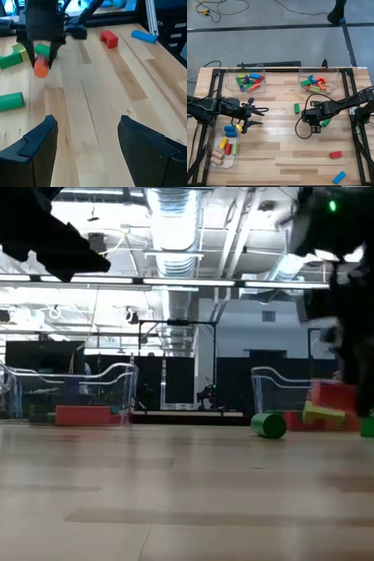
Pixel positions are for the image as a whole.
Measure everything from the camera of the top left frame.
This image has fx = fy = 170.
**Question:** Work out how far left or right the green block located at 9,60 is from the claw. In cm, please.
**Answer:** That's 17.7 centimetres to the left.

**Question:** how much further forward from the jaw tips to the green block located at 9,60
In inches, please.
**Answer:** 14.0 inches more.

